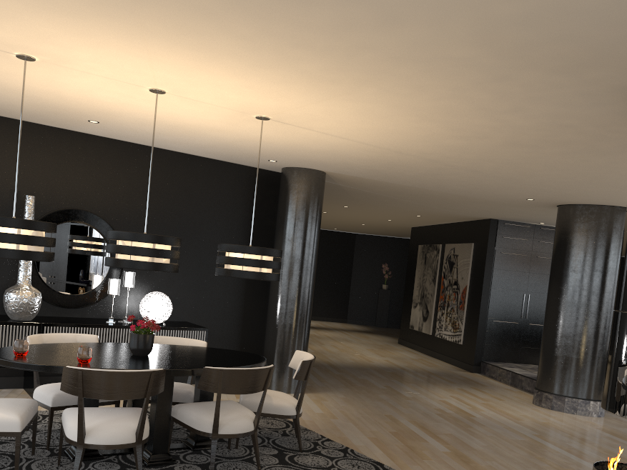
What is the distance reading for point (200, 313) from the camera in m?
7.60

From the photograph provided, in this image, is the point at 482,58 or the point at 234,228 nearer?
the point at 482,58

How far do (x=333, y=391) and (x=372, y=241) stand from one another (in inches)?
446

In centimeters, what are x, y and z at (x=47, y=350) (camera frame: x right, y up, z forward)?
(-192, -83, 449)

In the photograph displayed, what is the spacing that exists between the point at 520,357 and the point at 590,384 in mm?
3135

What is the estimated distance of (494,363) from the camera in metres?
10.9

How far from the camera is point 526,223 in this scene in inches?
443

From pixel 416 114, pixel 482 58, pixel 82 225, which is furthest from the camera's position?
pixel 82 225

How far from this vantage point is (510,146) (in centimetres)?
539

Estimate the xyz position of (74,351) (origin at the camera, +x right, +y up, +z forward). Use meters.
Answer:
(-1.75, -0.85, 4.55)

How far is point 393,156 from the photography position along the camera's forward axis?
6.40 meters

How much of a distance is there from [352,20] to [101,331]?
4.44m

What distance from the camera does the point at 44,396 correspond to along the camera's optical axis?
4.62m

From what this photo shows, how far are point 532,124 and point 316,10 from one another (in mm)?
2247

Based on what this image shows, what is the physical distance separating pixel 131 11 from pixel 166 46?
0.48m

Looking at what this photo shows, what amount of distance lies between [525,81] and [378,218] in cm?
963

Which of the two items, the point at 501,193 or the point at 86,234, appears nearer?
the point at 86,234

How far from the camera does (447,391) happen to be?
346 inches

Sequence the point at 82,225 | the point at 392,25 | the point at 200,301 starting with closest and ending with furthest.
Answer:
the point at 392,25
the point at 82,225
the point at 200,301

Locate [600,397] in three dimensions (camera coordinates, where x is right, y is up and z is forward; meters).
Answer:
(3.73, -2.11, 8.04)

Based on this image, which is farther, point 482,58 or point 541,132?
point 541,132

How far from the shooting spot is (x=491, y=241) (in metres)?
11.1

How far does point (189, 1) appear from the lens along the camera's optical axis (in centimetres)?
309
